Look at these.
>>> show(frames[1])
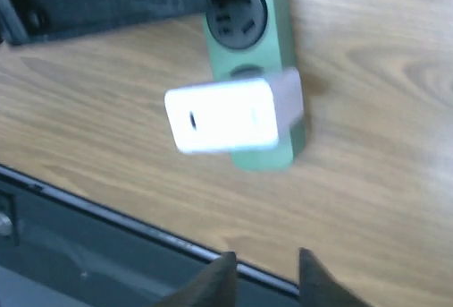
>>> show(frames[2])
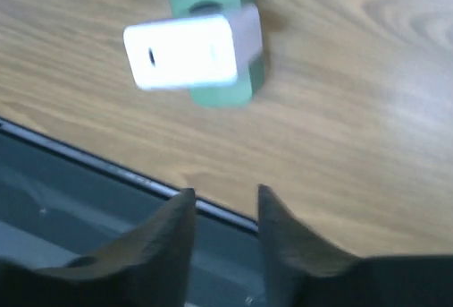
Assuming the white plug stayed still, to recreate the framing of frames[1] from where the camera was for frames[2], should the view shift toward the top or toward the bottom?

toward the top

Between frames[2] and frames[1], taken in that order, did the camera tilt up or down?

up

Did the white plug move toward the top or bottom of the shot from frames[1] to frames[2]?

top

